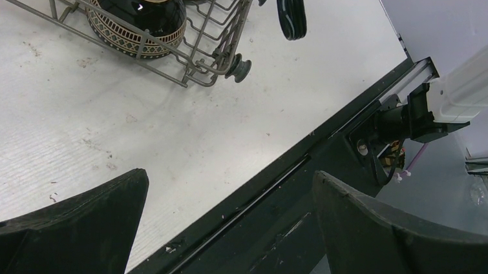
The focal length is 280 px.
Give the lateral move that would center the gripper on the dark patterned bowl at (x=148, y=6). (Unit: inches) A rough figure will do. Positive means right. Answer: -4
If the hand keeps moving straight where it points, how far until the fingertips are level with the dark patterned bowl at (x=148, y=6) in inches? A rough figure will do. Answer: 8
left or right of the jaws: the rack at (x=214, y=14) Answer: left
Project the fingertip-to-rack at (x=214, y=14) vector onto the approach axis: how long is it in inches? A rough figure will do. Answer: 13
